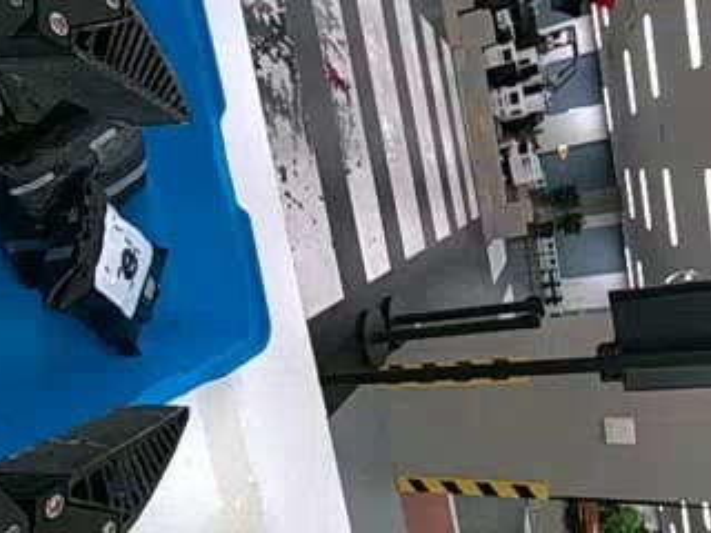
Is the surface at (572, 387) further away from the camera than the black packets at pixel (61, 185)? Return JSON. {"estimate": true}
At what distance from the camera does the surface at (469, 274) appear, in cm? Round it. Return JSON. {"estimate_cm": 534}
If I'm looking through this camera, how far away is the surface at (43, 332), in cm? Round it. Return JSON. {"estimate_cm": 32}
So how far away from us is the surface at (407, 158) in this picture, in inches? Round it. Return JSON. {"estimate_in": 150}
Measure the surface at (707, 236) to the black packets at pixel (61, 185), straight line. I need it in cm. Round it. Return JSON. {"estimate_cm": 684}
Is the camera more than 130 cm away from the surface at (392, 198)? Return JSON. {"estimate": true}
